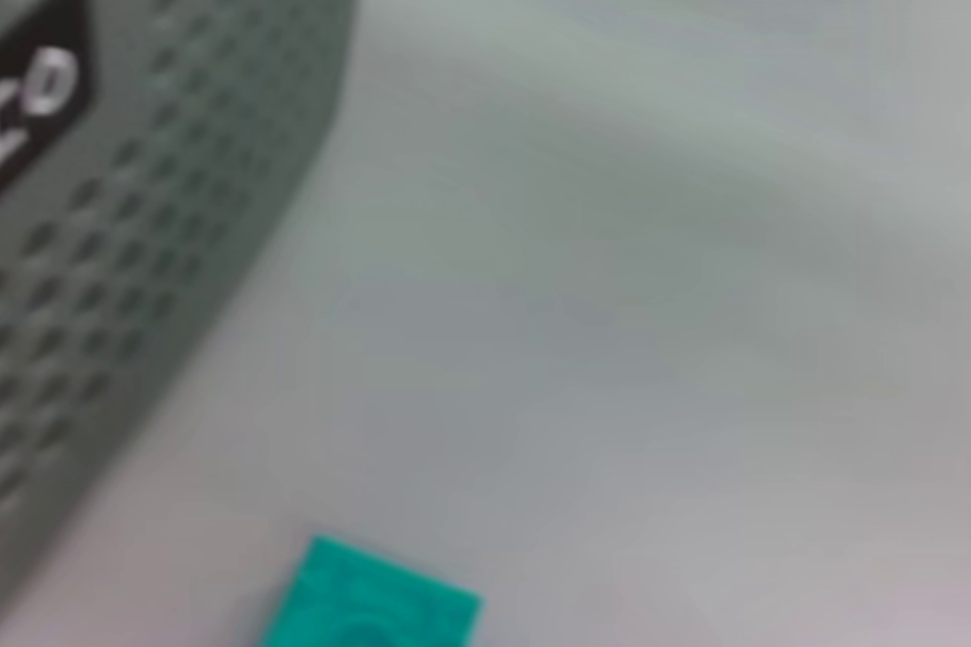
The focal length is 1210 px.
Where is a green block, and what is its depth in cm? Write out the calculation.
Pixel: (351, 598)
Edge pixels: (289, 592), (466, 592)
Size in pixels = 466 - 289 = 177 px
Actual size: about 3.0 cm
Depth = focal length * actual size / size in pixels = 1210 * 3.0 / 177 = 20.5 cm
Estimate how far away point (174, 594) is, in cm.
20.5
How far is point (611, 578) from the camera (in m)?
0.222
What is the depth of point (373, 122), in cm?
31.0
